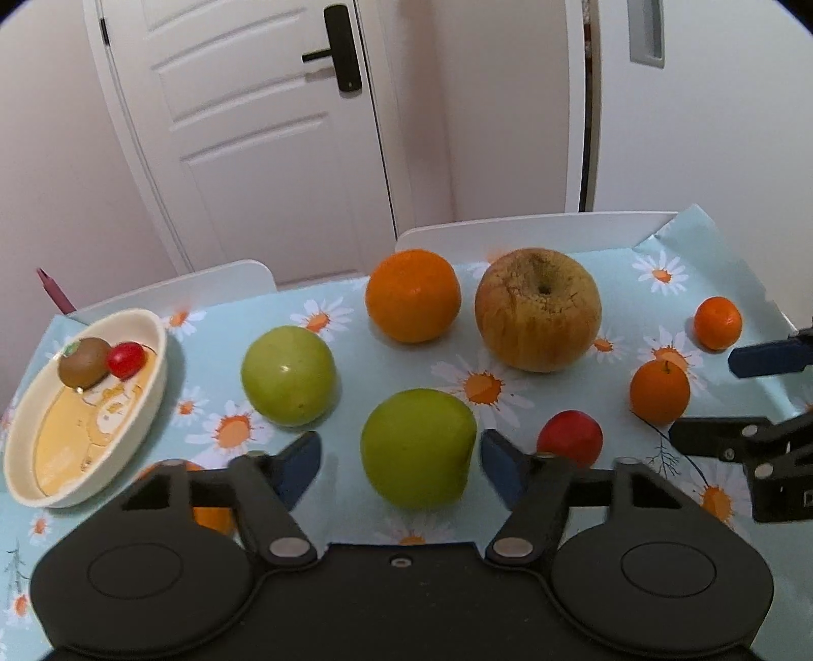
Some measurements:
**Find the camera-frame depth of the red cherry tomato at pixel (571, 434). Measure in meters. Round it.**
0.16 meters

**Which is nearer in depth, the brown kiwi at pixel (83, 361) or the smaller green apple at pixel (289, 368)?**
The smaller green apple

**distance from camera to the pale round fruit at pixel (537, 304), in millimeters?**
180 millimeters

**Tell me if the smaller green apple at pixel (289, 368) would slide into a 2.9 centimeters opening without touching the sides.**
No

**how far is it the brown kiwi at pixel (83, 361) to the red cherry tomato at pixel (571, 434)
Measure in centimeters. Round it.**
36 centimeters

